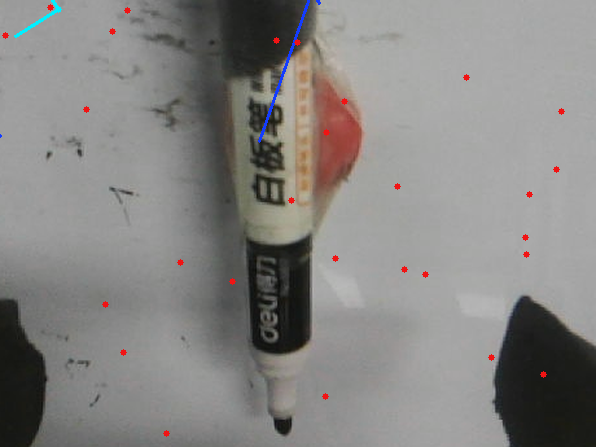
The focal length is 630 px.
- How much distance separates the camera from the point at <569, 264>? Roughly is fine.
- The point at <569, 264> sits about 6 in away.
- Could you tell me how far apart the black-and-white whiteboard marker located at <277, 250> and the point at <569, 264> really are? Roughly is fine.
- Somewhere around 3 in.
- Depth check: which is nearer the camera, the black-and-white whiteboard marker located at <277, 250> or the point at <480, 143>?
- That would be the black-and-white whiteboard marker located at <277, 250>.
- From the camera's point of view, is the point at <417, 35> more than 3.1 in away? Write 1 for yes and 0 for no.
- 1
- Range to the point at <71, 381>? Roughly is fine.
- Roughly 7 in.
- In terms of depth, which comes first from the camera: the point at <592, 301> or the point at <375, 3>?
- The point at <375, 3>, it seems.
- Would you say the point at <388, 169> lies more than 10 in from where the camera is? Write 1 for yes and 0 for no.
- 0
